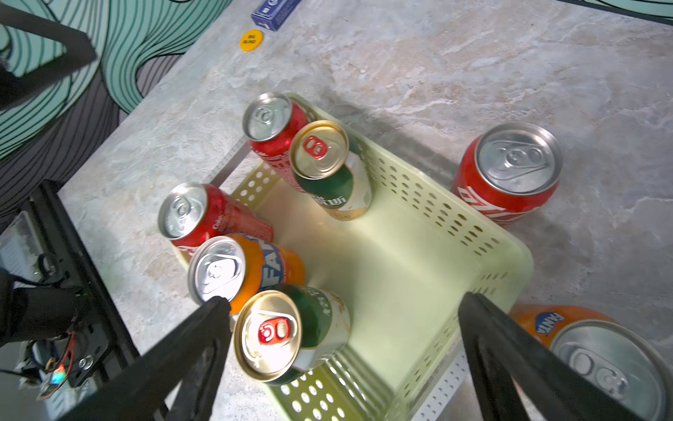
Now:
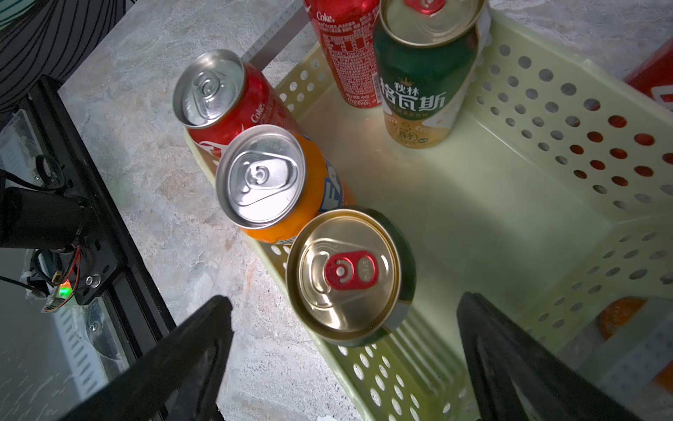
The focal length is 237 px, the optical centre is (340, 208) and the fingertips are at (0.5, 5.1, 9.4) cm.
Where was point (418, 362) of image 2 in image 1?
[359, 396]
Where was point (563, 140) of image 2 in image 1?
[433, 213]
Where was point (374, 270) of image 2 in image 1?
[287, 329]
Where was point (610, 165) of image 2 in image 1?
[459, 229]
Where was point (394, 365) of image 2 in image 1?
[338, 401]
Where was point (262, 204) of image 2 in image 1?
[218, 291]
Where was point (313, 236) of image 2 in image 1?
[251, 310]
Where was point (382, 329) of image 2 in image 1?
[294, 369]
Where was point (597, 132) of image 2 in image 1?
[443, 210]
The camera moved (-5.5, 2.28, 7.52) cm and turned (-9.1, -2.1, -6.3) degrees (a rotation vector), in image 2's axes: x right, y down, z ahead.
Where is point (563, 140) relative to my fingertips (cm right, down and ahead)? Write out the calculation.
Same point in image 1: (433, 213)
Lens distortion: small
With the camera's turn undone = (433, 213) rotated by (9.1, 2.1, 6.3) degrees = (445, 186)
Parallax in x = 445 - 563 = -118 px
Pixels from centre = 445 - 340 = 105 px
Depth = (focal length × move right - pixels from centre × move ahead) / parallax = (237 × (-5.5) - 105 × 7.52) / (-118) = (-1303.5 - 789.6) / (-118) = -2093.1 / (-118) = 17.7 cm
Right of the camera ≈ 16.7 cm
Down from the camera ≈ -4.7 cm
Offset = (right, down, depth) - fingertips = (16.7, -4.7, 17.7) - (0.5, 5.1, 9.4) = (16.2, -9.8, 8.3) cm
Would the fingertips close on that exact spot? no
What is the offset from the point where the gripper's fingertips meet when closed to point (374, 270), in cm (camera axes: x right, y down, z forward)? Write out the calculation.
Same point in image 1: (287, 329)
Lens distortion: small
With the camera's turn undone = (287, 329) rotated by (9.1, 2.1, 6.3) degrees = (289, 279)
Parallax in x = 289 - 374 = -85 px
Pixels from centre = 289 - 340 = -51 px
Depth = (focal length × move right - pixels from centre × move ahead) / parallax = (237 × (-5.5) - (-51) × 7.52) / (-85) = (-1303.5 - (-383.52)) / (-85) = -919.98 / (-85) = 10.8 cm
Right of the camera = (x - centre x) × depth / focal length = (374 - 340) × 10.8 / 237 = 1.5 cm
Down from the camera = (y - centre y) × depth / focal length = (270 - 208) × 10.8 / 237 = 2.8 cm
Offset = (right, down, depth) - fingertips = (1.5, 2.8, 10.8) - (0.5, 5.1, 9.4) = (1.0, -2.3, 1.4) cm
Would the fingertips close on that exact spot? no
